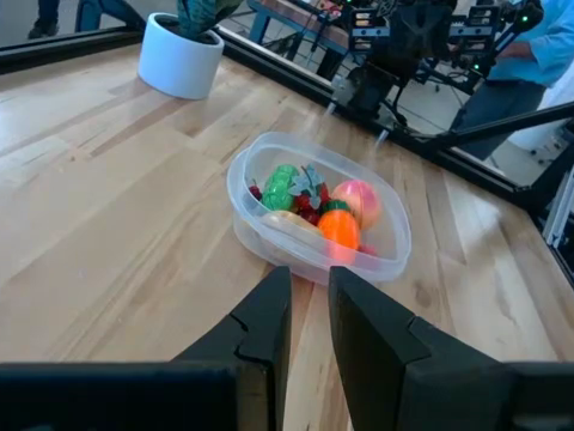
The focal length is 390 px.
Query: From where the camera sits, does the tupperware at x=244, y=206 lie nearer than pixel x=438, y=210?
A: No
B: Yes
Result: B
Query: Pixel x=164, y=156 closer than 220 mm to the lens?
A: No
B: Yes
Result: A
Query: Depth comparison between pixel x=17, y=183 and pixel x=365, y=344: which is farther?
A: pixel x=17, y=183
B: pixel x=365, y=344
Result: A
Query: How far is pixel x=251, y=310 from where the picture was taken?
A: 19 mm
B: 154 mm
C: 76 mm
D: 38 mm
Result: C
Query: Who's farther from the camera here, pixel x=391, y=174 or pixel x=7, y=149?
A: pixel x=391, y=174
B: pixel x=7, y=149
Result: A
Query: Measure the straight-line distance from the tupperware at x=244, y=206 to pixel x=7, y=149.
A: 67 mm
B: 192 mm
C: 135 mm
D: 95 mm
Result: B
